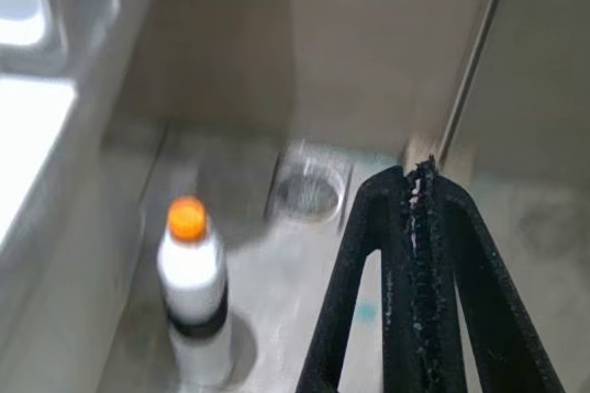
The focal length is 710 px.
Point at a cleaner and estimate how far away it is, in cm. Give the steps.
Pixel: (189, 251)
Edge pixels: (164, 296), (226, 290)
Size in pixels = √((226 - 164)² + (296 - 290)²) = 62 px
Real size ≈ 5.4 cm
Distance from the camera = focal length × real size / size in pixels = 710 × 5.4 / 62 = 61.8 cm
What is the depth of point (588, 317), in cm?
86.4
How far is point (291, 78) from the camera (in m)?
0.875
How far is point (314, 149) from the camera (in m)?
0.967
